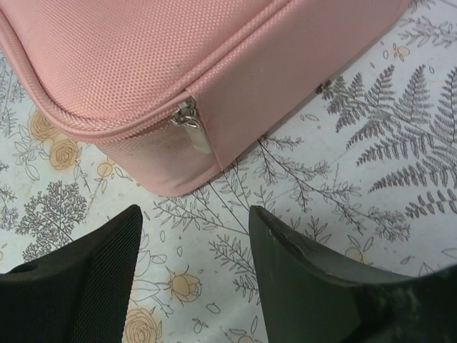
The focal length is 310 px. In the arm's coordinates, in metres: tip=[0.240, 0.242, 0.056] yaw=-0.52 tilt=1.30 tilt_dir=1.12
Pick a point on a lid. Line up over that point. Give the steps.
Lid: at (114, 50)
Going straight down, the gripper lands at: (215, 235)
Error right in the image ≈ -0.021 m
Error up in the image ≈ 0.056 m
Image right, in the arm's axes = (cos(yaw), sin(yaw)) = (cos(-0.52), sin(-0.52)) = (0.868, -0.497)
Image up, in the arm's axes = (-sin(yaw), cos(yaw)) = (0.497, 0.868)
Move = error right × image right + error up × image up = -0.021 × (0.868, -0.497) + 0.056 × (0.497, 0.868) = (0.010, 0.059) m
New position = tip + move = (0.240, 0.242) + (0.010, 0.059) = (0.250, 0.301) m
Distance to move = √(0.010² + 0.059²) = 0.060 m
Lined up already (within 0.02 m)? 0.060 ≥ 0.02, so no
